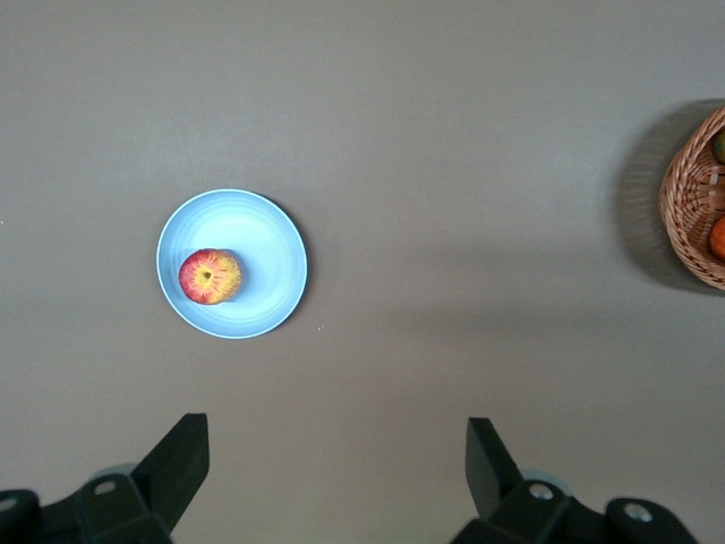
1. Looking at this frame, should the TCP go left to align with the red-and-yellow apple at (210, 274)?
yes
2. How far must you still advance to be level with the red-and-yellow apple at (210, 274), in mm? No need to be exact.
roughly 381 millimeters
3. Tell me the up/down offset of the red-and-yellow apple at (210, 274) relative to the end effector's line of sight in the wrist image. Report lengths in mm. No need to be exact.
32 millimeters up
